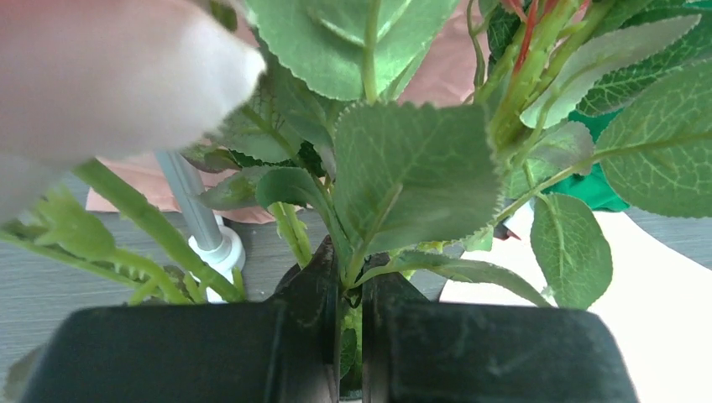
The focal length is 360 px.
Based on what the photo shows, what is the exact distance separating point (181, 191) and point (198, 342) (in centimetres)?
27.2

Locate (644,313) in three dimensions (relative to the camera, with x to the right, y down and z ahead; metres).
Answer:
(0.339, 0.129, 0.421)

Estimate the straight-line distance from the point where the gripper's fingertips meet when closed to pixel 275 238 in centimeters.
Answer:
27.8

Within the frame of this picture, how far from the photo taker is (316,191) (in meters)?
0.115

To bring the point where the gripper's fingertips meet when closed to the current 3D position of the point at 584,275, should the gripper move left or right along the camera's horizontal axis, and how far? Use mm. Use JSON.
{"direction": "right", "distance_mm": 83}

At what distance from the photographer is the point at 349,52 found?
8.5cm

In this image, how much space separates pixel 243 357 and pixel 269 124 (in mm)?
87

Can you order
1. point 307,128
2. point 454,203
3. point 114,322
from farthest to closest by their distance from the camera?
1. point 307,128
2. point 454,203
3. point 114,322

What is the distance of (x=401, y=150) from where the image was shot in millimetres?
66

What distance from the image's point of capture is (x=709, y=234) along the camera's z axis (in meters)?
0.498

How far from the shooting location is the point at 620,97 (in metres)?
0.126

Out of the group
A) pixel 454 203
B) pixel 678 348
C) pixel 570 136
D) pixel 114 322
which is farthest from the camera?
pixel 678 348

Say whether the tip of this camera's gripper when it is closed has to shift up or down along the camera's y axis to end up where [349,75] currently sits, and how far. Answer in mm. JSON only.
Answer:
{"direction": "up", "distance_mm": 49}

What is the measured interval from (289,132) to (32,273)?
1.317 ft

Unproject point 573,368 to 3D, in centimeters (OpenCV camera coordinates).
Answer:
(1.9, 1.4, 3.1)

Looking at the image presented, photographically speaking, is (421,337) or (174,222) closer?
(421,337)

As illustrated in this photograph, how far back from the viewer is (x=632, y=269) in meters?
0.452

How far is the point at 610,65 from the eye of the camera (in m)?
0.112

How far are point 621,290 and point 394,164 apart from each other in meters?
0.495

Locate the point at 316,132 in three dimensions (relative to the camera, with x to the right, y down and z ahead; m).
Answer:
(-0.011, -0.021, 0.105)

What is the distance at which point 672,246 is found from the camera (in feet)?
1.571

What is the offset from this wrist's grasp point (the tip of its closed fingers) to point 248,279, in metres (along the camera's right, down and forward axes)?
(-0.111, 0.062, 0.235)

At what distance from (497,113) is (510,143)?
12 millimetres

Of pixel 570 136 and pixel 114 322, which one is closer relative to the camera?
pixel 114 322

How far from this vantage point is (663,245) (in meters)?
0.478

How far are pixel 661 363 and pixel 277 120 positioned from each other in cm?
49.5
